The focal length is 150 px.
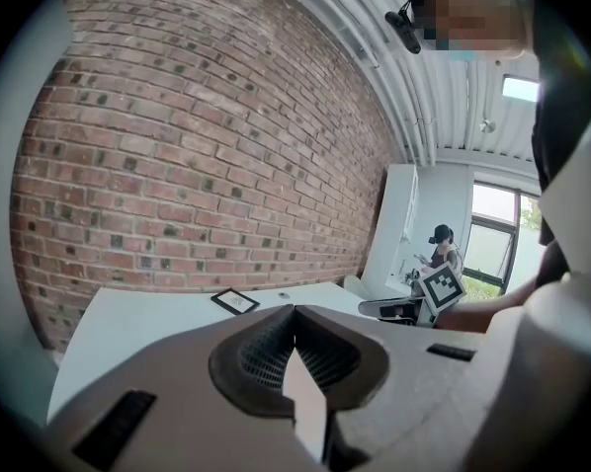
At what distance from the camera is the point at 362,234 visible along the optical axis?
1399mm

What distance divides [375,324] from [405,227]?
164.9 cm

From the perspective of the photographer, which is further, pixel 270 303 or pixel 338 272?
pixel 338 272

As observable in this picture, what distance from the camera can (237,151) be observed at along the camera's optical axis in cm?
50.9

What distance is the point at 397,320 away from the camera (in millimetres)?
235

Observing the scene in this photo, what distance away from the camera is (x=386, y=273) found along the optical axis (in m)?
1.336

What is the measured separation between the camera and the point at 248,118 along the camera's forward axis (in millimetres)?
494

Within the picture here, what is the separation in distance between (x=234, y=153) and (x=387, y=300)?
65.4cm

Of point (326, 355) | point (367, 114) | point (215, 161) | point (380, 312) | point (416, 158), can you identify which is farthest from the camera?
point (416, 158)

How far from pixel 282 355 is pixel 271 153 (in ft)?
2.264

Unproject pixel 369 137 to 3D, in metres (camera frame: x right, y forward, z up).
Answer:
(0.671, 1.132, 0.893)

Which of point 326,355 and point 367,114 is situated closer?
point 326,355

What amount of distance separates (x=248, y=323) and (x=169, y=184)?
1.791 feet

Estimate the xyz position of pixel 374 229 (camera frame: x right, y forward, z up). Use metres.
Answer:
(0.905, 1.607, 0.073)

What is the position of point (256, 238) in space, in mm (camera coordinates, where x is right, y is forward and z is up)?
(-177, 663, -11)

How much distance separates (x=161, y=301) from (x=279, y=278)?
565 millimetres

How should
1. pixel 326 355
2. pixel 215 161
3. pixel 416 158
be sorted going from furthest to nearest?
pixel 416 158
pixel 215 161
pixel 326 355

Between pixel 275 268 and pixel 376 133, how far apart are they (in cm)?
156.4

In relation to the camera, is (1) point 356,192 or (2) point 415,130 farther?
(2) point 415,130

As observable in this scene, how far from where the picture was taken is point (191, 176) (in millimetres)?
430

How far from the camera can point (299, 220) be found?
31.94 inches

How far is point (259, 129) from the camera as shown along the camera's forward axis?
0.537 metres

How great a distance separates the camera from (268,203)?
26.01 inches
